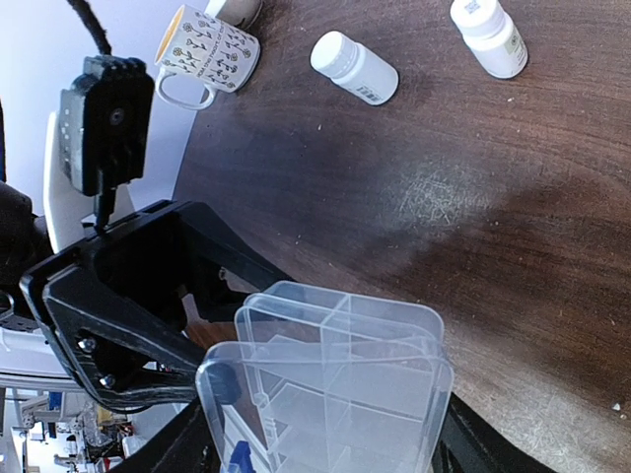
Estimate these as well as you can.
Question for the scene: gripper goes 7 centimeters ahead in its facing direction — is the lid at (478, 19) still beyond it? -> yes
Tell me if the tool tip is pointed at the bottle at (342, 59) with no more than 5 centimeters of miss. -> no
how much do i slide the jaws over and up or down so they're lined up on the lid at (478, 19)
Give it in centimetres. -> 7.3 centimeters right, then 13.0 centimeters up
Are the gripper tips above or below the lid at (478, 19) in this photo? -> below
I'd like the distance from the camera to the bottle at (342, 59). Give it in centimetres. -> 18.6 centimeters
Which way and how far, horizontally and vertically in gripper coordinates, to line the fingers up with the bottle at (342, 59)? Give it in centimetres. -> 1.1 centimeters right, then 11.0 centimeters up
